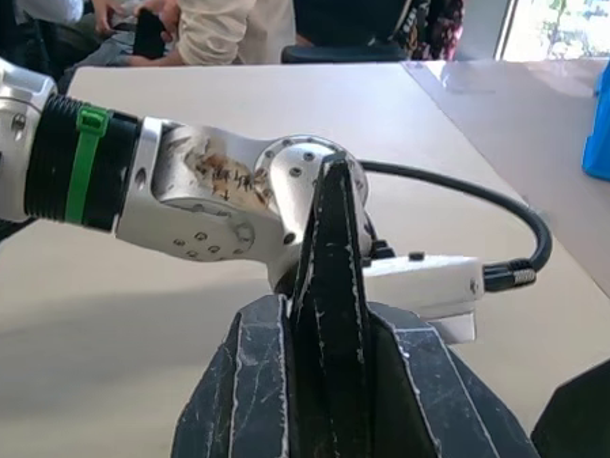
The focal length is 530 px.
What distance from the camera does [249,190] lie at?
242mm

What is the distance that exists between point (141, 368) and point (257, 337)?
0.701 feet

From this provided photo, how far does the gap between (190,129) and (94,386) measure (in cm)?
13.6

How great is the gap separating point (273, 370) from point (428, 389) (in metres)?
0.020

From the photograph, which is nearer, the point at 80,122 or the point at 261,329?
the point at 261,329

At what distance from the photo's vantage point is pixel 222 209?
9.25 inches

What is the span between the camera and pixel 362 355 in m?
0.079

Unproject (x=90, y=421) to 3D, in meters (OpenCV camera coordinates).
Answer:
(-0.101, 0.090, 0.240)

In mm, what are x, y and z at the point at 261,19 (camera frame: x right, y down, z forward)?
(-95, -457, 1171)

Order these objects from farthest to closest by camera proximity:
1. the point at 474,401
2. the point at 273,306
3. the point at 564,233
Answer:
the point at 564,233 > the point at 273,306 > the point at 474,401

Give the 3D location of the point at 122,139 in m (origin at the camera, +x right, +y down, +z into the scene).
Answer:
(-0.078, -0.038, 0.225)

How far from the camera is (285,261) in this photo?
0.232 meters

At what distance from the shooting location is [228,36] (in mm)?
1116

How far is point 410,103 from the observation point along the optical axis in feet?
1.911

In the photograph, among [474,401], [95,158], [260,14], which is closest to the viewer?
[474,401]

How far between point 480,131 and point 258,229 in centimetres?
36.4

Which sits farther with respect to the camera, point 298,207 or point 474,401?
point 298,207

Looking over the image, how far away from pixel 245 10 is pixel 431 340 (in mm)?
1139

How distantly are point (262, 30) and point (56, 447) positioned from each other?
109.4 centimetres

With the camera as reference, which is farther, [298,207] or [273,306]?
[298,207]

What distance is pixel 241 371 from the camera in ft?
0.224

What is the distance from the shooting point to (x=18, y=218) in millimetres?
227

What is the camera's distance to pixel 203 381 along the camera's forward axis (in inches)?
2.70
